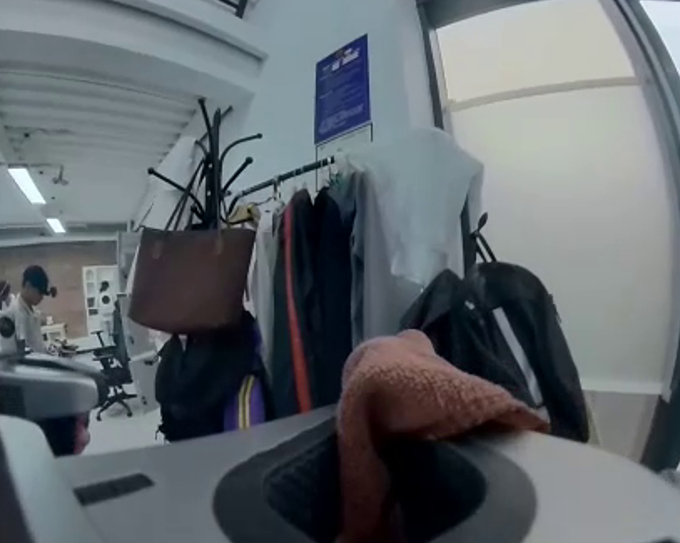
Input: Is pixel (575, 199) less than 1400 mm out from the lens? (Y/N)
Output: Y.
Input: For my depth test, please say which of pixel (334, 161) and pixel (528, 286) is the farther object.
Output: I'd go with pixel (334, 161).
Input: I want to know how far pixel (515, 334) is from the camera. [millimetres]
Output: Somewhere near 447 mm.
Input: From the camera, how far is pixel (289, 134) in millimetres?
Output: 1161 mm, roughly.
